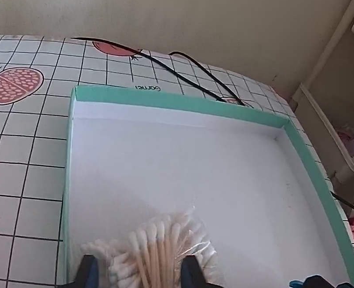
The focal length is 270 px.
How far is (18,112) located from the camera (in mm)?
210

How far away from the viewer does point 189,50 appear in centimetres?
44.8

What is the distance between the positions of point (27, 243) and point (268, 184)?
8.22 inches

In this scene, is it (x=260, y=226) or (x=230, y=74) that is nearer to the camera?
(x=260, y=226)

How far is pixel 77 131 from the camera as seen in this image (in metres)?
0.210

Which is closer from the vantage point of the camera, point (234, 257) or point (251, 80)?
point (234, 257)

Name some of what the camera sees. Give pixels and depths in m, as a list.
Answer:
- cotton swab bag (161,269): 0.121 m

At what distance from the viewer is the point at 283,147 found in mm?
292

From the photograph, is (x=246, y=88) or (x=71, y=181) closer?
(x=71, y=181)

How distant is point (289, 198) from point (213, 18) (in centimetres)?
31.2

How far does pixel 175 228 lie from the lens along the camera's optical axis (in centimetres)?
13.9

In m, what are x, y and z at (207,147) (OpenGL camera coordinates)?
(0.028, -0.002, -0.249)

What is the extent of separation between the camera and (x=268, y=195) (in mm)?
235

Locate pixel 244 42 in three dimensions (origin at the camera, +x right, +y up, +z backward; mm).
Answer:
(122, 183, -447)

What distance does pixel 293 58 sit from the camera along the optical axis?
1.551 ft

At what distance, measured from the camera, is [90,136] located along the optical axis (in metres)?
0.210

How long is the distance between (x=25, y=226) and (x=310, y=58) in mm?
535

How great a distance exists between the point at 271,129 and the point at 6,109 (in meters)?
0.271
